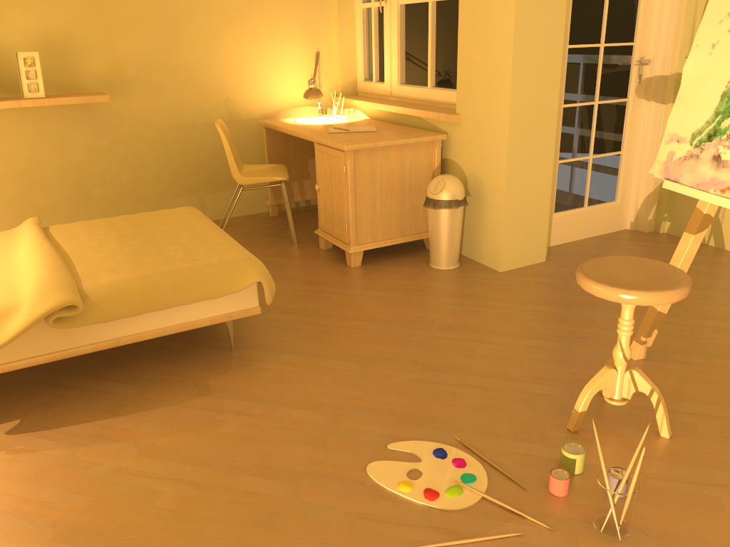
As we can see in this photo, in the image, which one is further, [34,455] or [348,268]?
[348,268]

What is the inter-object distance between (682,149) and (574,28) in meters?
1.54

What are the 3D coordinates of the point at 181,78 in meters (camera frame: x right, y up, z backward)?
(-1.26, 1.34, -4.35)

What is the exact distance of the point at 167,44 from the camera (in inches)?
167

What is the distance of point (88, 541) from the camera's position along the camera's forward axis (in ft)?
5.70

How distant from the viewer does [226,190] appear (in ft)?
15.6

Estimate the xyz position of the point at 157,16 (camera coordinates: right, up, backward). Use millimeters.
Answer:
(-1368, 1697, -4163)

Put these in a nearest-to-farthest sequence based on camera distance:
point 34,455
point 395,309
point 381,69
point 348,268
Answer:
point 34,455, point 395,309, point 348,268, point 381,69

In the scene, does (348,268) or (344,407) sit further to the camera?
(348,268)

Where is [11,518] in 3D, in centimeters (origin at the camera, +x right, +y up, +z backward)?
(-102, -71, -183)

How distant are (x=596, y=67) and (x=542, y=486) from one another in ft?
9.06

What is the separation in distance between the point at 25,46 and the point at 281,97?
1.69m

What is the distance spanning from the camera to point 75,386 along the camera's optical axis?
2522mm

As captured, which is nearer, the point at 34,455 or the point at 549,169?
the point at 34,455

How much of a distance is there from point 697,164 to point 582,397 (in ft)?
3.10

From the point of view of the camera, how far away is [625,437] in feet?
6.95

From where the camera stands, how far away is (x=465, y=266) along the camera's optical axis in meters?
3.70

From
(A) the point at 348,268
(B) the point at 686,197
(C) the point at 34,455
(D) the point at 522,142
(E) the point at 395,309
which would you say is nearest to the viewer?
(C) the point at 34,455

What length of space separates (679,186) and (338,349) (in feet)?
4.91

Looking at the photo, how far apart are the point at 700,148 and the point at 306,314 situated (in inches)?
72.4

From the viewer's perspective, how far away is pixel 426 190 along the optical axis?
151 inches

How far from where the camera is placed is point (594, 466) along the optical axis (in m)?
1.98

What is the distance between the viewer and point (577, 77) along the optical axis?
3709 millimetres
